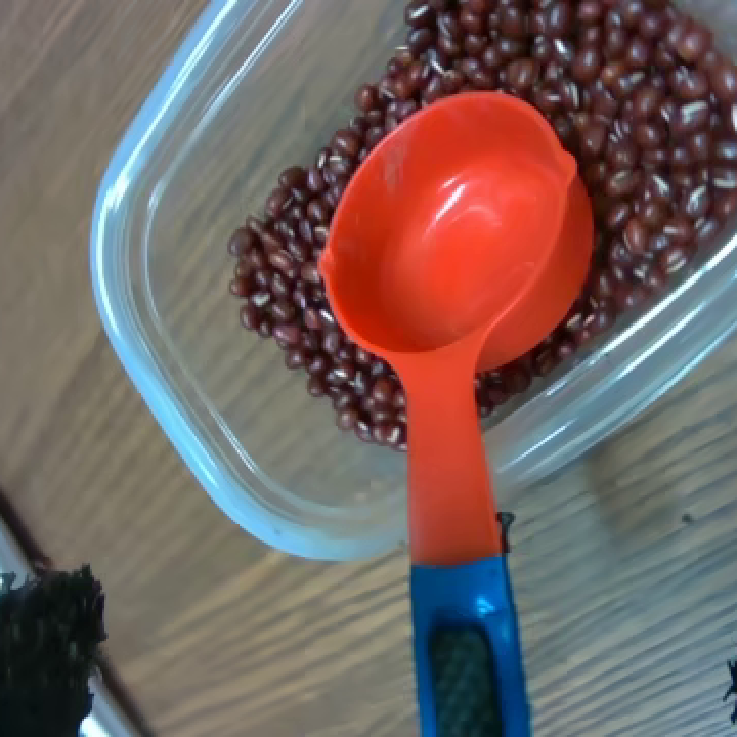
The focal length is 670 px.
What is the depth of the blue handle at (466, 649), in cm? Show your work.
Real size ≈ 2.0 cm
Endpoints: (414, 655), (518, 645)
Size in pixels = sqrt((518 - 414)^2 + (655 - 645)^2) = 104 px
Distance from the camera = focal length * real size / size in pixels = 670 * 2.0 / 104 = 12.9 cm
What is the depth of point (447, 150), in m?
0.16
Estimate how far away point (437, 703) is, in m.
0.12
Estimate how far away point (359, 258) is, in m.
0.17
